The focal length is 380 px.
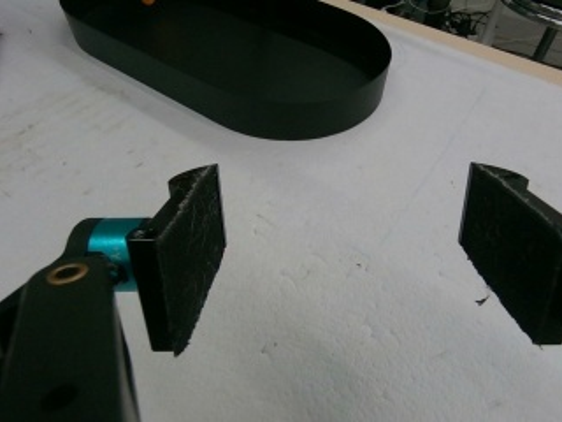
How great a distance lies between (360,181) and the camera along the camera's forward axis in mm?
230

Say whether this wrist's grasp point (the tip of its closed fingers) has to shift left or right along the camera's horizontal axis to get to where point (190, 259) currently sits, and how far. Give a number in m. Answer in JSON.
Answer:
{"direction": "left", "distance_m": 0.039}

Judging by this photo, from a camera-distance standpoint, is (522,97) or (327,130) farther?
(522,97)

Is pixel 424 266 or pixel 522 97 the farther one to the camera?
pixel 522 97

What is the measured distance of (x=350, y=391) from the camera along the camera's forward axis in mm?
152

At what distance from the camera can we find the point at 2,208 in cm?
21.7

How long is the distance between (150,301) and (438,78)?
30.8 centimetres

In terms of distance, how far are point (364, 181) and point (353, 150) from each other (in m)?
0.029

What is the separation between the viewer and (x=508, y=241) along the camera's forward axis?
85mm

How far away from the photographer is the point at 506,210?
8.5 cm

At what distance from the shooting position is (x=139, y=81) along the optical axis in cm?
29.8

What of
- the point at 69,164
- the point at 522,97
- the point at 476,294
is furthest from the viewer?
the point at 522,97

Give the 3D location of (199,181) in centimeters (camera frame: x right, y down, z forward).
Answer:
(-2.0, -0.7, 9.8)

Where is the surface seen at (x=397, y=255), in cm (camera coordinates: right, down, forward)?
(6.1, 2.3, 19.4)

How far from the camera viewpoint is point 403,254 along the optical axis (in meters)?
0.195

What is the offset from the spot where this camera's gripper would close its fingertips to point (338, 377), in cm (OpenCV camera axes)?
(0.6, 6.2, 4.5)

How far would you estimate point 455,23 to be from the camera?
1.714m

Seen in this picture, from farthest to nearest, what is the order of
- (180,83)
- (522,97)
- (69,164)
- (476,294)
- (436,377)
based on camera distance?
1. (522,97)
2. (180,83)
3. (69,164)
4. (476,294)
5. (436,377)

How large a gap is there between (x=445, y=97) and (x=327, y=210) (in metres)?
0.155

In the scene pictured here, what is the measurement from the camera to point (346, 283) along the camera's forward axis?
18.4 cm

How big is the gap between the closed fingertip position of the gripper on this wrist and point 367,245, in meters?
0.093

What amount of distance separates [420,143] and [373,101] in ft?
0.145

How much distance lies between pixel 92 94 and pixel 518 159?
0.304m

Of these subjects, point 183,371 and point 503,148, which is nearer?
point 183,371

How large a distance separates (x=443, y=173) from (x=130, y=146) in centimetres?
19.9

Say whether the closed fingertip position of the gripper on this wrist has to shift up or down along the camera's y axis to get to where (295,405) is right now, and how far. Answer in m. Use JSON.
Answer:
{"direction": "down", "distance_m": 0.070}

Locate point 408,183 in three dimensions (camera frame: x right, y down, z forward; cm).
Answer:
(7.8, -1.7, 22.8)
